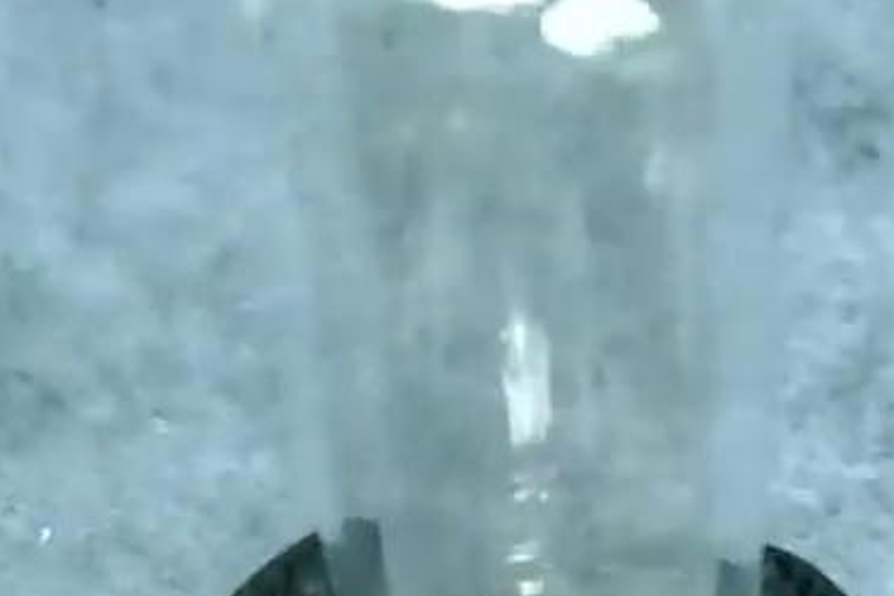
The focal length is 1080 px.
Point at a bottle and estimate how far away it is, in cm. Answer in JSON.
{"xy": [503, 1], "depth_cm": 10.2}
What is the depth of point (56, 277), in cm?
12.4
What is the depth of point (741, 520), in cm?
13.0
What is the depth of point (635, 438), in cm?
12.7
